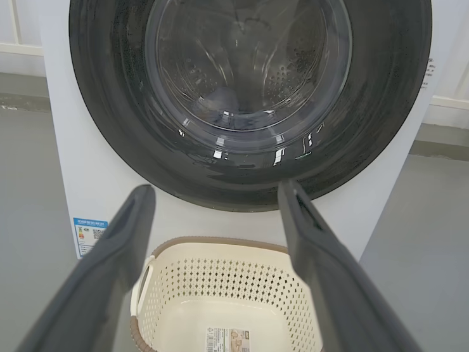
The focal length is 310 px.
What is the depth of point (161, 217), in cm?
57.1
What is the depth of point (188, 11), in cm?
43.8
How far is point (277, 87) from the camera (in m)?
0.49
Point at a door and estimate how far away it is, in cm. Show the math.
Position in the image: (112, 73)
Endpoints: (72, 63), (427, 63)
Span in pixels = 427 − 72 = 355 px
Actual span ≈ 47.1 cm
Depth = focal length × actual span ÷ span in pixels = 310 × 47.1 ÷ 355 = 41.1 cm
